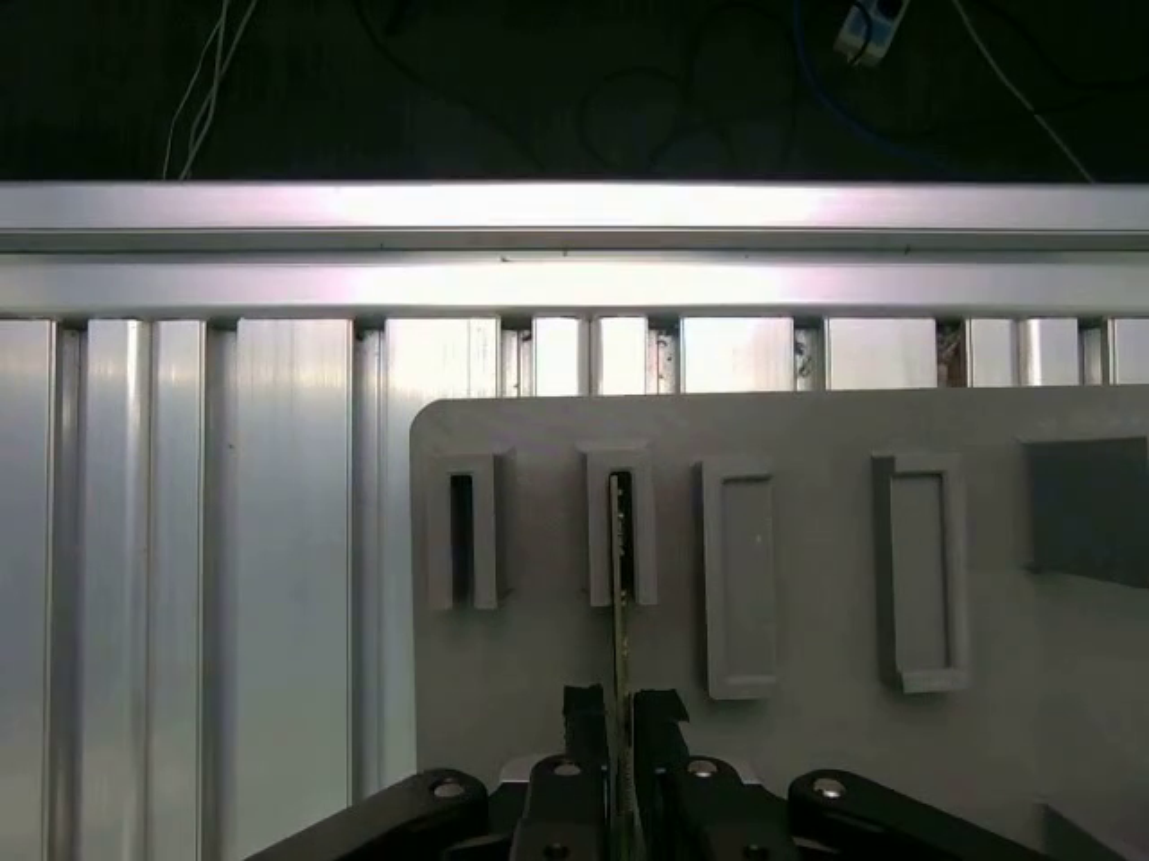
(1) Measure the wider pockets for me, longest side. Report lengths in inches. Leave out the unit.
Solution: 2.3
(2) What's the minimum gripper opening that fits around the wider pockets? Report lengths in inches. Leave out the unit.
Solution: 0.7
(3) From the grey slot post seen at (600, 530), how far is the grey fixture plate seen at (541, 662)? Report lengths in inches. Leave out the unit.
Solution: 1.7
